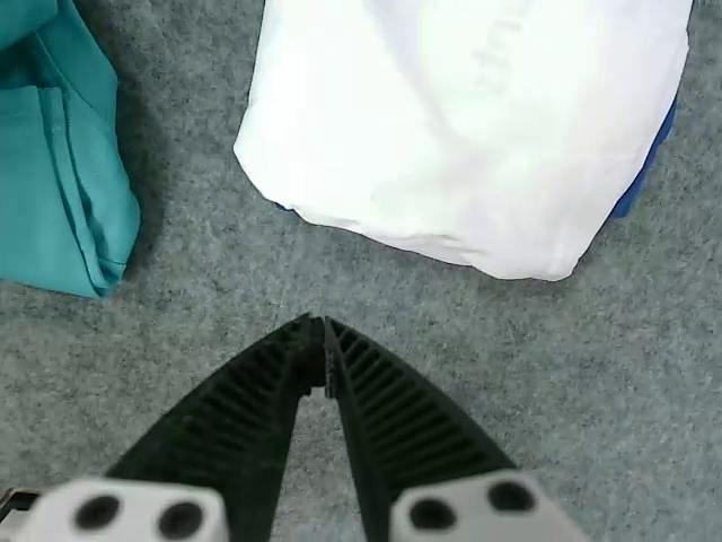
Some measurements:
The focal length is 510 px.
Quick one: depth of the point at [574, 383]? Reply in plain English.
The image puts the point at [574, 383] at a depth of 28.2 cm.

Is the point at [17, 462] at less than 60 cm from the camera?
yes

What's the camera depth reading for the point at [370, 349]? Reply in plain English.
In camera coordinates, the point at [370, 349] has a depth of 12.1 cm.

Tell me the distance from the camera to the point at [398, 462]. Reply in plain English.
The point at [398, 462] is at a depth of 8.7 cm.

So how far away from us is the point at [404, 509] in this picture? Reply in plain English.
Measured from the camera, the point at [404, 509] is 7.5 cm away.

